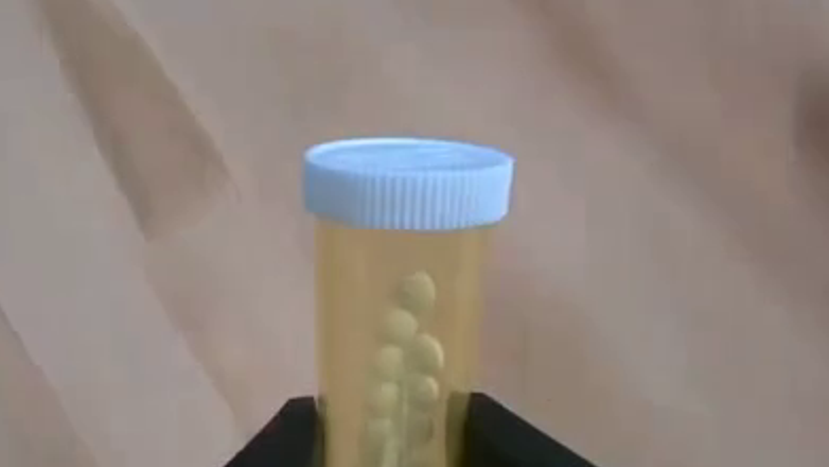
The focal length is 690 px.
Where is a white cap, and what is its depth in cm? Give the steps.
Pixel: (408, 177)
Edge pixels: (304, 184), (512, 184)
Size in the image = 512 - 304 = 208 px
True size ~ 2.6 cm
Depth = focal length * true size / size in the image = 690 * 2.6 / 208 = 8.6 cm
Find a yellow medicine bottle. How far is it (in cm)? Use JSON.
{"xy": [403, 357], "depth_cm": 8.9}
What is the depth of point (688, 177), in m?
0.147
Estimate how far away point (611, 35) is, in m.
0.151
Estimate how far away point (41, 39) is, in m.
0.193
